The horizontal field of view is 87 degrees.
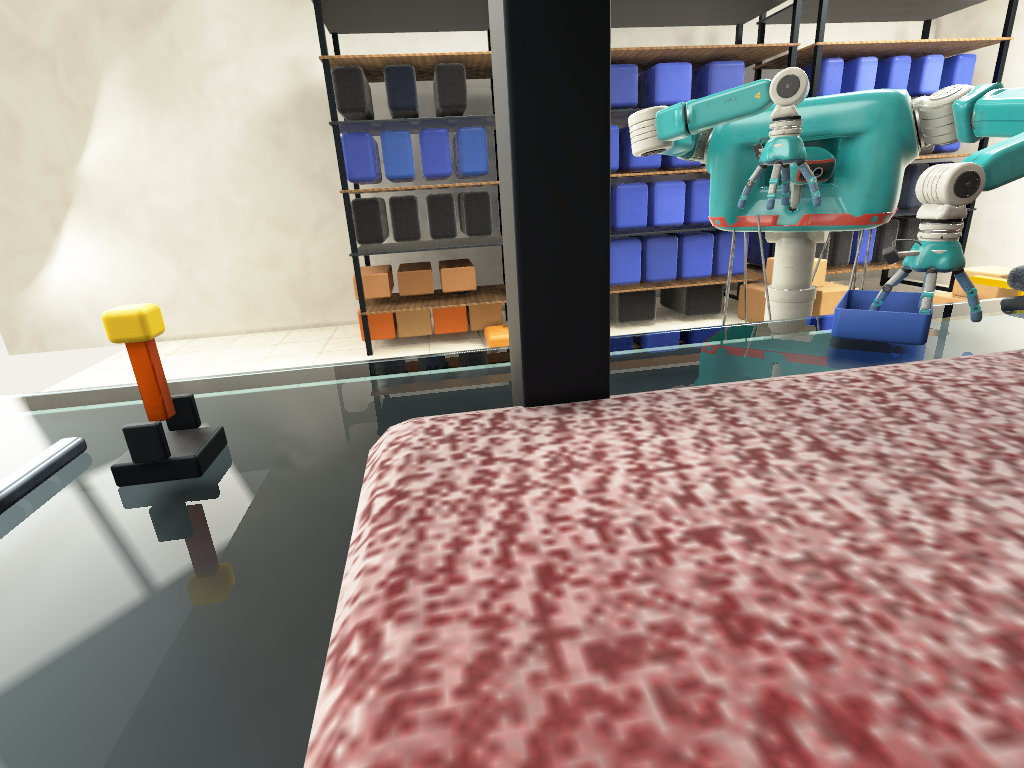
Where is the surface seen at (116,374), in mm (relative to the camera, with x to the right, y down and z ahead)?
(-3103, -75, 4243)

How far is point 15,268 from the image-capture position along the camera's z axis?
191.04 inches

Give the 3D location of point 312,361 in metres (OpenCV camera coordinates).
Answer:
(-1.575, -0.178, 4.269)

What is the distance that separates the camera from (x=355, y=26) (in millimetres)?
4147

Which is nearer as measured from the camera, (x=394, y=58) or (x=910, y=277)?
(x=394, y=58)

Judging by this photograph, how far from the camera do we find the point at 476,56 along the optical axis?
3.82 m

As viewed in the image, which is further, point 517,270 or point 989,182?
point 989,182

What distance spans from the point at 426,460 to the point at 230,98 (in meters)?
5.70

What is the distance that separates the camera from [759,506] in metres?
0.14

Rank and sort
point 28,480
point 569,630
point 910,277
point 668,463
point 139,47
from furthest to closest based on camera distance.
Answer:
point 910,277 > point 139,47 > point 28,480 > point 668,463 > point 569,630

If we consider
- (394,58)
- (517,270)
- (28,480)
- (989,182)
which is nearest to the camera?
(517,270)

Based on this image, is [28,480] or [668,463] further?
[28,480]

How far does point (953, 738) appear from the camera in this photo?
3.19 inches

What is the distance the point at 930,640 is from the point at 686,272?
4.82 m

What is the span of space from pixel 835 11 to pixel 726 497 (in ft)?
19.69

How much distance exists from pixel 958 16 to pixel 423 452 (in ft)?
24.68

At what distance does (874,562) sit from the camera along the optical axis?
0.12 m

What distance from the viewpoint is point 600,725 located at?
8.6 cm

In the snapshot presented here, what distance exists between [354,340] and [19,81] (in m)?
3.38

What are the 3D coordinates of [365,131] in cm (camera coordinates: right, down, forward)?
(-115.0, -198.3, 424.7)

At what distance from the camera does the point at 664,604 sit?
0.361ft

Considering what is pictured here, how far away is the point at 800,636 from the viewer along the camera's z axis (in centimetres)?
10.0

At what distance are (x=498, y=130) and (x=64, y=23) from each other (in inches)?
242.76
